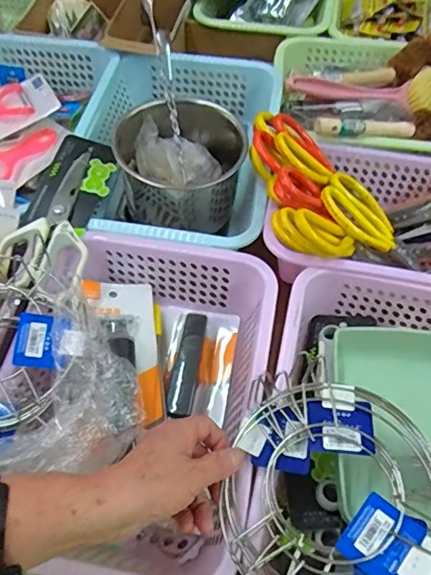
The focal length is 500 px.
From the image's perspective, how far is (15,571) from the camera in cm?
27.8

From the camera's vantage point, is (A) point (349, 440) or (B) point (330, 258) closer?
(A) point (349, 440)

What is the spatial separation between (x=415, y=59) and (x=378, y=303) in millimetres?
401

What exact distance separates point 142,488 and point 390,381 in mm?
282

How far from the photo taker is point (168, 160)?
63.0cm

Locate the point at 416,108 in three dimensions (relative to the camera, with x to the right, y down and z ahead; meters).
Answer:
(0.273, -0.242, 0.709)

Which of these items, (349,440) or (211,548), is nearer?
(349,440)

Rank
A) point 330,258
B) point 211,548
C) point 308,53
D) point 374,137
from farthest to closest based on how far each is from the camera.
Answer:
point 308,53
point 374,137
point 330,258
point 211,548

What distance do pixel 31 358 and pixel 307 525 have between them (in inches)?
11.37

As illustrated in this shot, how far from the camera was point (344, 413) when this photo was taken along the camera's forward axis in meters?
0.428

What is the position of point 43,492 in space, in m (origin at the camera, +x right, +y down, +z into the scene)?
(-0.110, 0.131, 0.311)

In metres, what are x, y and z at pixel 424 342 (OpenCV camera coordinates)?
(0.207, 0.055, 0.503)

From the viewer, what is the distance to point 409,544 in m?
0.365

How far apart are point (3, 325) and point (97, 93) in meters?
0.384

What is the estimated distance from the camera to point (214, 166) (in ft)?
2.113

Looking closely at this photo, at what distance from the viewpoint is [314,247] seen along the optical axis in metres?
0.550

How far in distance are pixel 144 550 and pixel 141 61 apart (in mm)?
660

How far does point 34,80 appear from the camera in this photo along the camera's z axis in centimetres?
72.1

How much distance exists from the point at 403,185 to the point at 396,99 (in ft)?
0.470

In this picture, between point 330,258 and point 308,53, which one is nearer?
point 330,258

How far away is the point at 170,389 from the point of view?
0.523 metres

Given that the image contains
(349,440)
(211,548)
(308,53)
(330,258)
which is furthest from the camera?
(308,53)

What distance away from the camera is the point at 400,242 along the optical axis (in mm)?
642
